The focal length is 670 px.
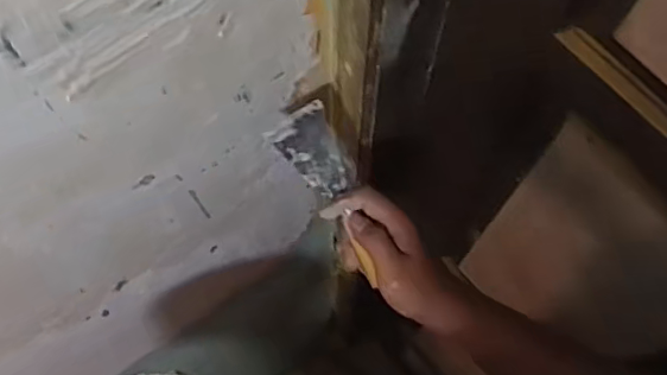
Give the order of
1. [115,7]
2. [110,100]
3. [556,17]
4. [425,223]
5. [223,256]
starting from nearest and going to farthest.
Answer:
[115,7], [110,100], [556,17], [223,256], [425,223]

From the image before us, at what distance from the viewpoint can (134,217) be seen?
60.4cm

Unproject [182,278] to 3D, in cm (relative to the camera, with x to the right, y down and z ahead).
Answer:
(-17.5, 10.5, 77.2)

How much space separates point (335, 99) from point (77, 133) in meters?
0.282

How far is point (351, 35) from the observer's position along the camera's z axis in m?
0.546

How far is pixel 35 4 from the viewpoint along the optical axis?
349 mm

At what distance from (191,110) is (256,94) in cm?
7.0

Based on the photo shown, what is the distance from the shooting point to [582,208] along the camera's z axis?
59.0 centimetres

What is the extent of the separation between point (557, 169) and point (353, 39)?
210mm

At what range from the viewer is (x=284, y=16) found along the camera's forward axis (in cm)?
51.2

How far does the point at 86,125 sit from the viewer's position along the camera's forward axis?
448 millimetres

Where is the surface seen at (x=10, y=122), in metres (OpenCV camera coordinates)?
(-0.194, -0.039, 0.400)

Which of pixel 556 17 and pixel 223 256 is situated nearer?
pixel 556 17

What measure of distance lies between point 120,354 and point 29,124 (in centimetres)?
53.9

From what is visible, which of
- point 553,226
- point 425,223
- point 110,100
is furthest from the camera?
point 425,223

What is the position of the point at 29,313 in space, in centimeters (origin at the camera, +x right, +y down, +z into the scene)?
(-27.6, 11.5, 60.5)

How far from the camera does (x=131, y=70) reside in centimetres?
43.6

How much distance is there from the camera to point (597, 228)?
23.27 inches

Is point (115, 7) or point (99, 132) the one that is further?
point (99, 132)

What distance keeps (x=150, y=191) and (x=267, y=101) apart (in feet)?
0.425

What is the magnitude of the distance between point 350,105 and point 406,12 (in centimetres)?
14.6

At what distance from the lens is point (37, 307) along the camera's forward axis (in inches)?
23.79

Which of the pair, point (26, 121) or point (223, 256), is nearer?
point (26, 121)
